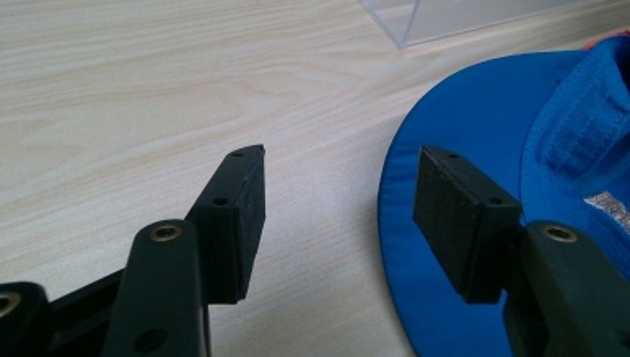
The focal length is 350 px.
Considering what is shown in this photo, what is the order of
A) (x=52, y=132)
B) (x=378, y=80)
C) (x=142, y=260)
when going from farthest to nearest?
1. (x=378, y=80)
2. (x=52, y=132)
3. (x=142, y=260)

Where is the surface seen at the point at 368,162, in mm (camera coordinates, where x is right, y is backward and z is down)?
(26, -170, -8)

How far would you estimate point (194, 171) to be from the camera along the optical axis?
0.517ft

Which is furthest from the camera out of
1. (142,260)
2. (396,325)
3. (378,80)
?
(378,80)

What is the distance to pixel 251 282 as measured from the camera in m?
0.135

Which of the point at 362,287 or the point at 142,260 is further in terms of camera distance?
the point at 362,287

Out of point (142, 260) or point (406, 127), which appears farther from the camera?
point (406, 127)

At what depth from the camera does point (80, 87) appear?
0.579 feet

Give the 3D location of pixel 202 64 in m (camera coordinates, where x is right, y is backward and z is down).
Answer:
(-0.062, -0.193, -0.063)

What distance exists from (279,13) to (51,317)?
0.685 ft

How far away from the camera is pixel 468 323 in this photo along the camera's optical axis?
131mm

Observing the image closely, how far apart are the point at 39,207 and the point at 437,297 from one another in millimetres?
161

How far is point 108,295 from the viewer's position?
0.069 meters

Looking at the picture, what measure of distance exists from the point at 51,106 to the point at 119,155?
0.047m

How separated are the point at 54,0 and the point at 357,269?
0.236 m

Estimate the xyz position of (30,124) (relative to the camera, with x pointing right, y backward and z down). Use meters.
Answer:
(-0.132, -0.162, -0.025)

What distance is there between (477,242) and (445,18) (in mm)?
178

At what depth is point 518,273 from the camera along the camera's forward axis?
0.073 metres

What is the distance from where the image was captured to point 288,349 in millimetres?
124

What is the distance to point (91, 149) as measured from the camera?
158 mm

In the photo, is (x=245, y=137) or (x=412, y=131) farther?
(x=245, y=137)

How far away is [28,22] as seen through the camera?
19.7cm

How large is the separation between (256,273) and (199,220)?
0.223ft
